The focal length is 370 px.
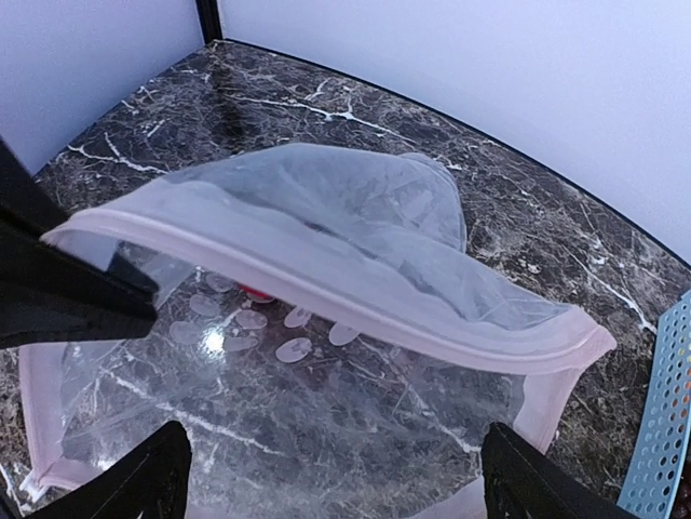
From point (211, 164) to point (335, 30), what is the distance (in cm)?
29.8

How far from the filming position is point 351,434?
0.923 feet

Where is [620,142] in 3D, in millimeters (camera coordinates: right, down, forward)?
(374, -154, 369)

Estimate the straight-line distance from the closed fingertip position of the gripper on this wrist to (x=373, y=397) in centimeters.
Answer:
21.6

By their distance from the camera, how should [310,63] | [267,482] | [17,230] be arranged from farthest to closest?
1. [310,63]
2. [267,482]
3. [17,230]

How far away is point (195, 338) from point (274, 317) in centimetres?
7.7

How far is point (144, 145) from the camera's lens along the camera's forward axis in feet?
1.469

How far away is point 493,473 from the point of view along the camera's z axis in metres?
0.084

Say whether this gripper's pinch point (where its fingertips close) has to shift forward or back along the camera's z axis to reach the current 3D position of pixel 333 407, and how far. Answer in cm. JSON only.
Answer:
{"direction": "forward", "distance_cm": 19.9}

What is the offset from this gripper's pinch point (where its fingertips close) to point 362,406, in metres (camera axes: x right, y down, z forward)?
(0.022, 0.070, 0.200)

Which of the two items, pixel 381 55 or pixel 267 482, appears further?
pixel 381 55

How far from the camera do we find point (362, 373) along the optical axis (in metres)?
0.308

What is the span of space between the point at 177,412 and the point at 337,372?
14.5 centimetres

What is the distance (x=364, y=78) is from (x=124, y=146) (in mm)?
381

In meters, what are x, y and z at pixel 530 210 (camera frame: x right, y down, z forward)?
(0.238, -0.061, 0.406)

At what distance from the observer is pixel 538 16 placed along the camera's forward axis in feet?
1.076

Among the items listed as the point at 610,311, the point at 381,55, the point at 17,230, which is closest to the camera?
the point at 17,230

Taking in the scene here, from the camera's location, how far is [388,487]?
0.259 m

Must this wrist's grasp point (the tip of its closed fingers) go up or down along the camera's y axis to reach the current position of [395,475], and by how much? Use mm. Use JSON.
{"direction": "down", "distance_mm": 123}

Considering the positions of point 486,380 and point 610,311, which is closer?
point 486,380

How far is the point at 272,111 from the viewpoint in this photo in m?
0.480

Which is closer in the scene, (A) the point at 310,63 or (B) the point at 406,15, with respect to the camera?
(B) the point at 406,15

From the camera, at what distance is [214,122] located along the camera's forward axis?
1.537ft

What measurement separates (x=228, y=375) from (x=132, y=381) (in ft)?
0.311

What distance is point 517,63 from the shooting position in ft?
1.276

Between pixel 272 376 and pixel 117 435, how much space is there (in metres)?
0.157

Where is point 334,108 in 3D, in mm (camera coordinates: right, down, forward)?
(-2, -210, 485)
